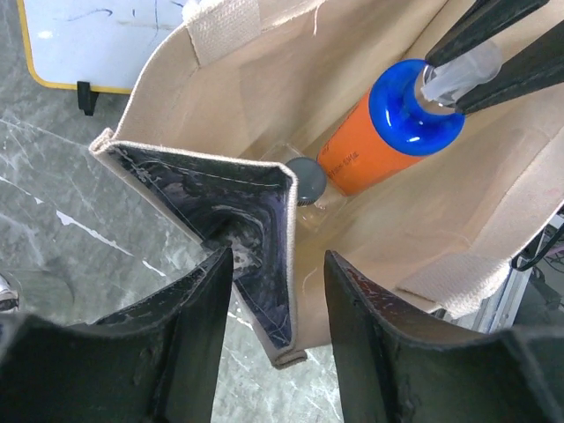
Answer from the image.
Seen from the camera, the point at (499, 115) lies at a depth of 26.6 cm.
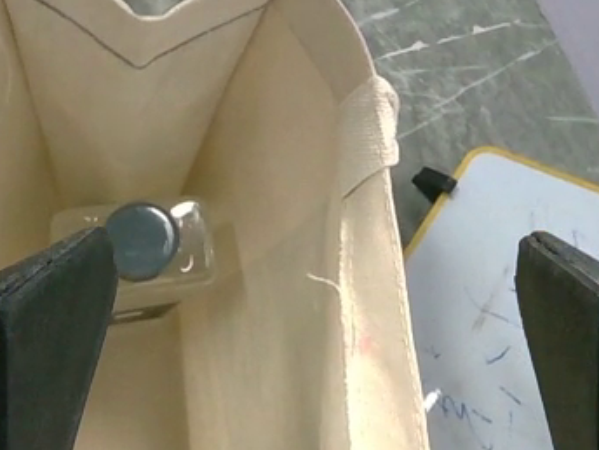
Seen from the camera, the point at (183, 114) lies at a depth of 32.3 cm.
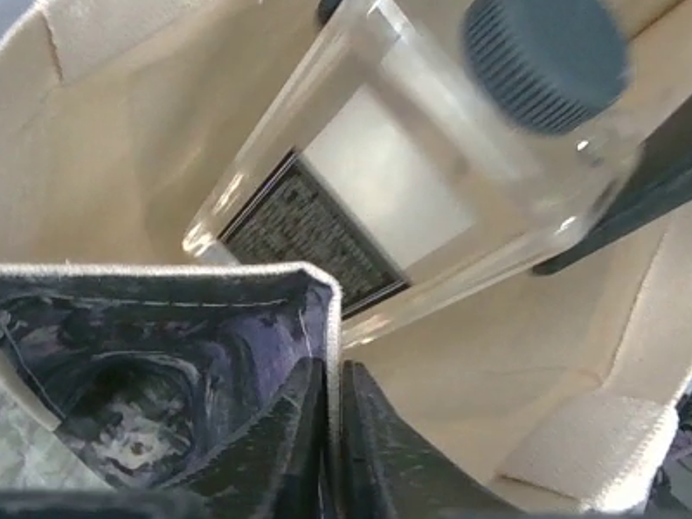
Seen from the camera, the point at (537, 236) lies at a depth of 15.1 cm.
